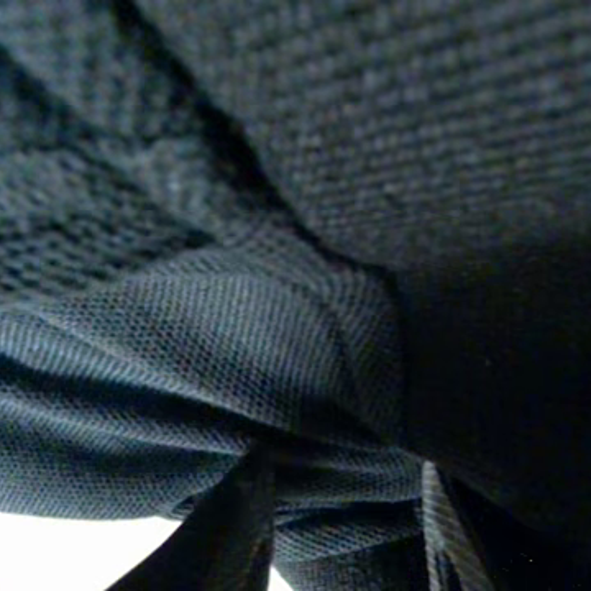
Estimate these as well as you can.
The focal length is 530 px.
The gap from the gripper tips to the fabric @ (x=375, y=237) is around 4.7 cm.
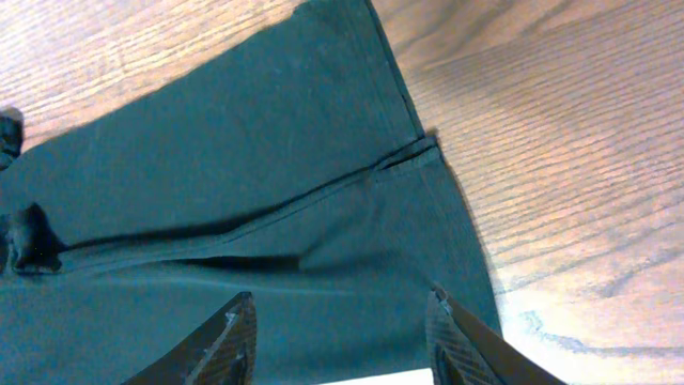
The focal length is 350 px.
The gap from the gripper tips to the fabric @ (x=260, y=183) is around 19.9 cm.
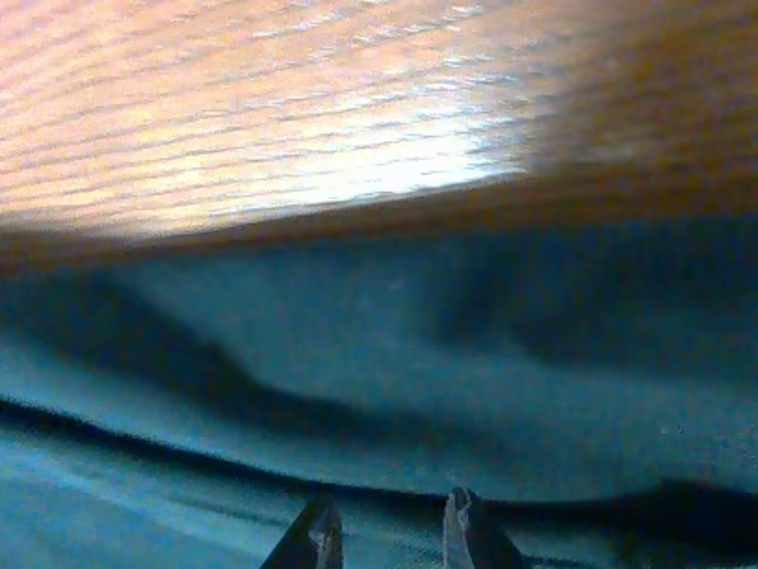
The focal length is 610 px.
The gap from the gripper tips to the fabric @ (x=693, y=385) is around 6.3 cm.
